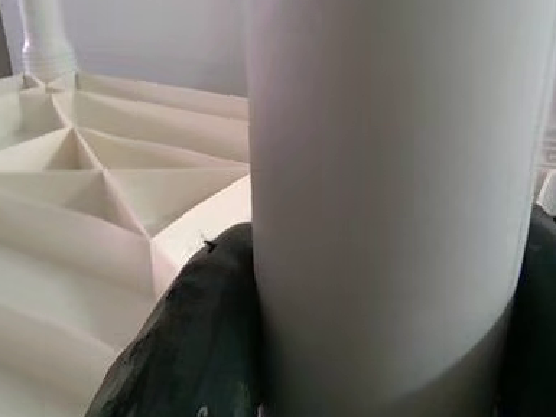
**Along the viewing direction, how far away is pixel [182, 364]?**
It's 6.2 centimetres away.

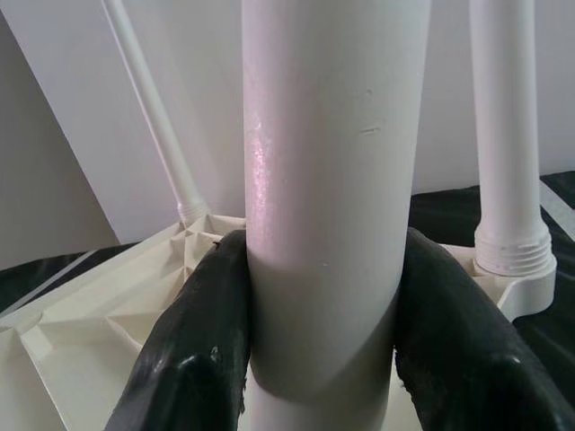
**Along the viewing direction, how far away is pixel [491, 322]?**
It's 5.8 centimetres away.

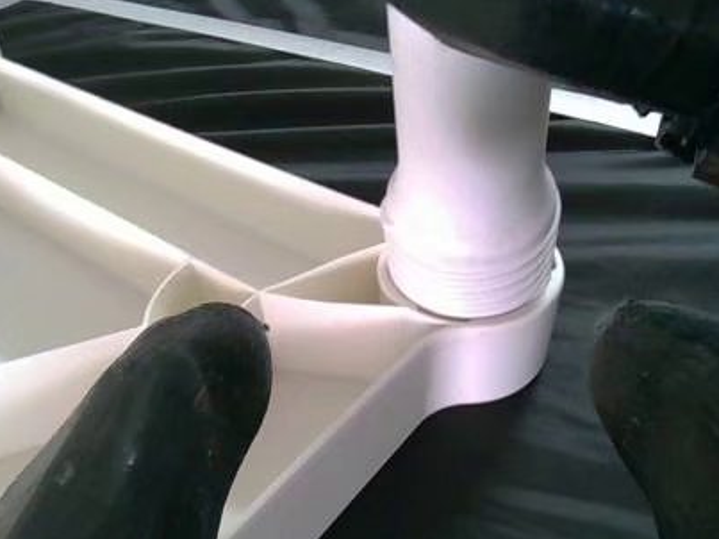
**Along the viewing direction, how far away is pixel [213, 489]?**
It's 7.6 centimetres away.

